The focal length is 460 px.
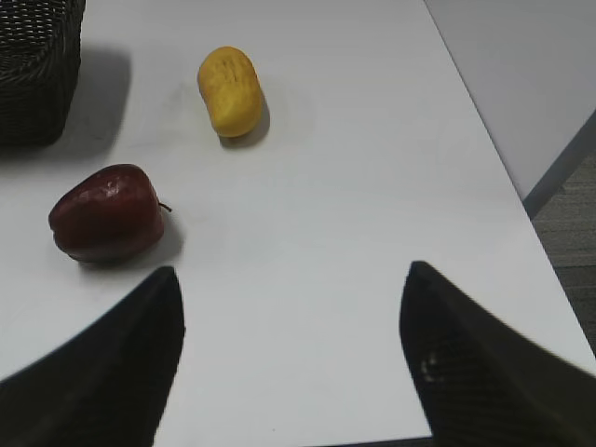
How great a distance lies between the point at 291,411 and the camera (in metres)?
0.319

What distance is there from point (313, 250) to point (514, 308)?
169 millimetres

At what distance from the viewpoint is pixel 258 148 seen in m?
0.482

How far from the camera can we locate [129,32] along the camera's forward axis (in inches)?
23.77

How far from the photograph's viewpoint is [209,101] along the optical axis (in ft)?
1.561

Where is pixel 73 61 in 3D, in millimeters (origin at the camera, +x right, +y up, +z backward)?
(-239, 153, -486)

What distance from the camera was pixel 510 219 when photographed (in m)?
0.424

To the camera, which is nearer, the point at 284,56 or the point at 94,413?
the point at 94,413

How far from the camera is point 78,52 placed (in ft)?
1.723

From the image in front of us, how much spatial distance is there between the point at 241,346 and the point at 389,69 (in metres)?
0.387

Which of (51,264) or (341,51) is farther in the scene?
(341,51)

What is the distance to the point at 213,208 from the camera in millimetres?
431

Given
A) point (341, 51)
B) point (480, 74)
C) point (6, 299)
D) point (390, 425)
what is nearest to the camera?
point (390, 425)

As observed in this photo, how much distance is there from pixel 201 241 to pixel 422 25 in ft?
1.447

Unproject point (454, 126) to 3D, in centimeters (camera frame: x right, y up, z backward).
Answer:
(17.0, 8.8, -50.4)

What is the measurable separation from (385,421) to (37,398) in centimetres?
29.2

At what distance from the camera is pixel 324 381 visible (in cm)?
33.1

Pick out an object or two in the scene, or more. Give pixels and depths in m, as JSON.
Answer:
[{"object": "red apple", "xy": [107, 212], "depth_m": 0.349}, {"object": "orange-yellow fruit", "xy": [230, 90], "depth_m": 0.463}]
